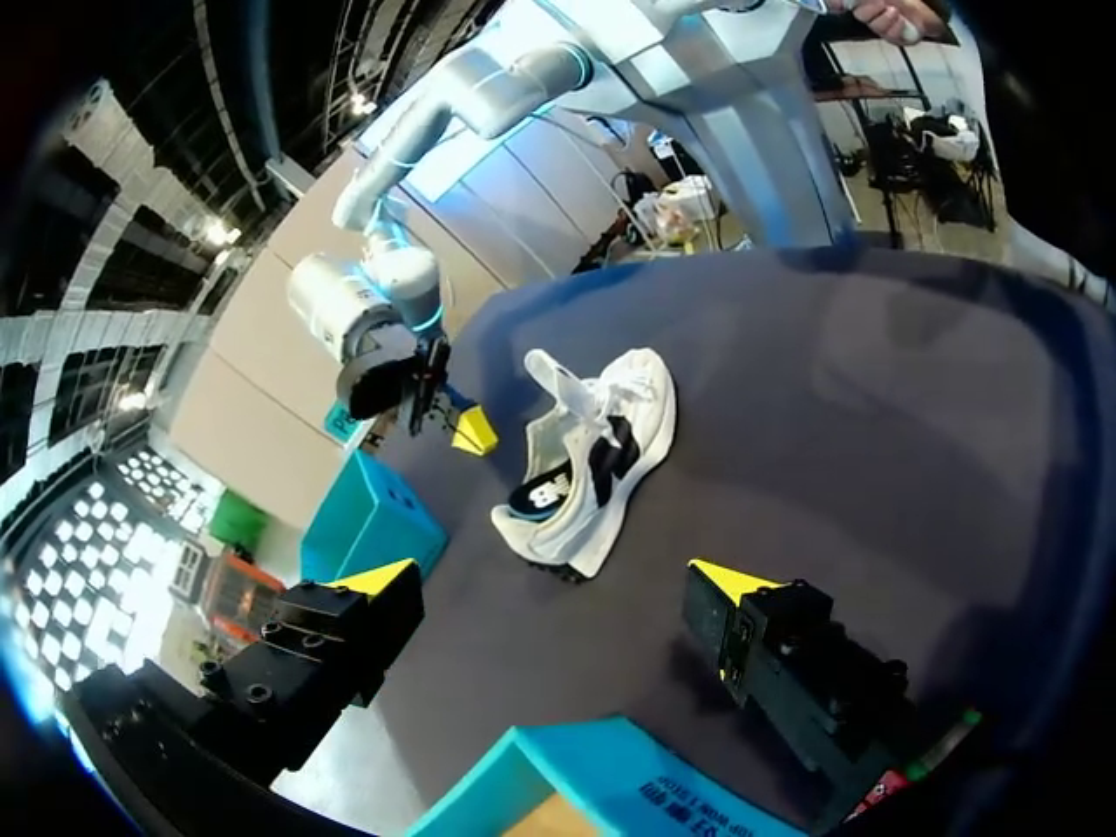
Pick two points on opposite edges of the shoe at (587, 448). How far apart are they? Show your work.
True span ≈ 22.3 cm
Opposite edges: (561, 572), (605, 369)
Span in the image = √((605 − 561)² + (572 − 369)²) = 208 px
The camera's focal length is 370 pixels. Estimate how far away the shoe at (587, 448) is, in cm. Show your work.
Depth = focal length × true span ÷ span in the image = 370 × 22.3 ÷ 208 = 39.7 cm
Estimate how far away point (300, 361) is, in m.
1.982
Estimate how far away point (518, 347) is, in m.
0.821
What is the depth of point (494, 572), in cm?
47.1
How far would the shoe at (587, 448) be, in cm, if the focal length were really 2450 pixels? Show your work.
Depth = focal length × true span ÷ span in the image = 2450 × 22.3 ÷ 208 = 262.7 cm
